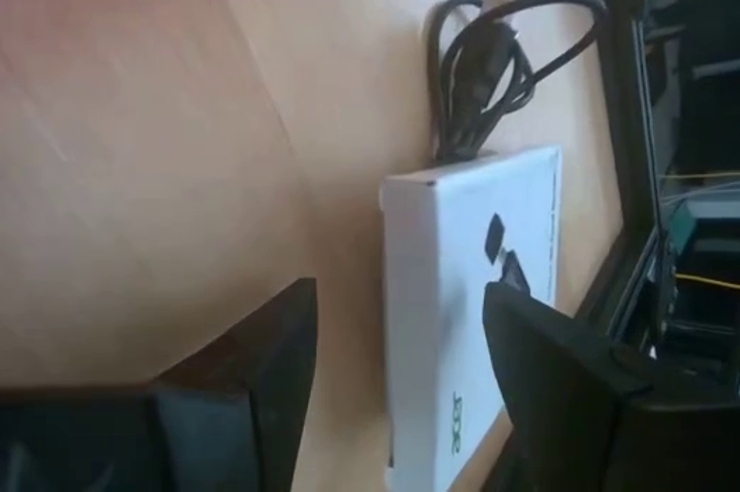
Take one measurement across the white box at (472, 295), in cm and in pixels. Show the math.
Actual span ≈ 8.7 cm
Edge pixels: (470, 162), (476, 446)
Span in pixels = √((476 − 470)² + (446 − 162)²) = 284 px
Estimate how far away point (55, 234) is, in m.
0.085
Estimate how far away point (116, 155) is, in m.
0.092
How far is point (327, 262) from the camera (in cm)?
13.2
